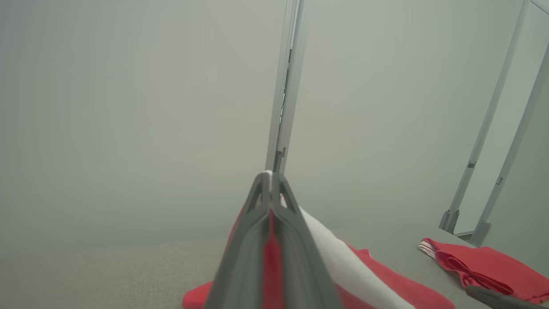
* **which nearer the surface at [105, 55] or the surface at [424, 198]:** surface at [105, 55]
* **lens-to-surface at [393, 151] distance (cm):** 86
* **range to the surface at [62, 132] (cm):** 48
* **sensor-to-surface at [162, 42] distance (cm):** 52
